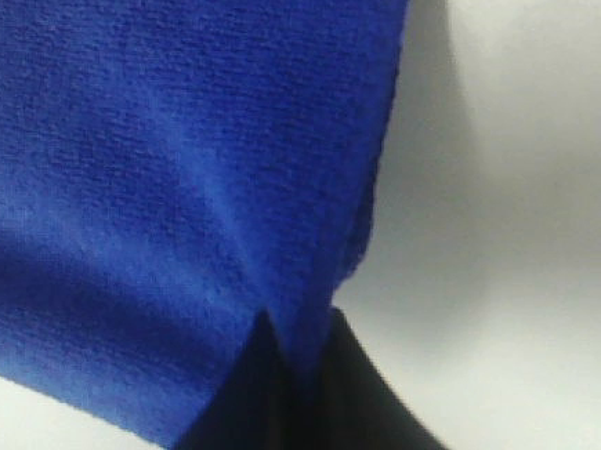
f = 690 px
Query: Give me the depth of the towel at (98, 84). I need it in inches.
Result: 5.6 inches.
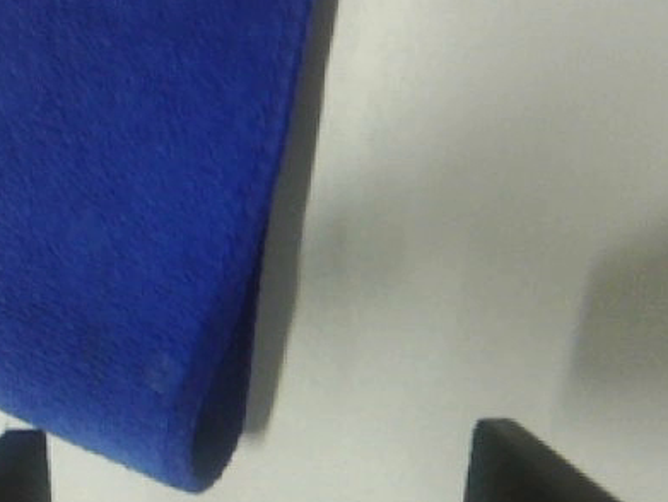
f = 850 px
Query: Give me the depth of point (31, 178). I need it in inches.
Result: 6.8 inches.
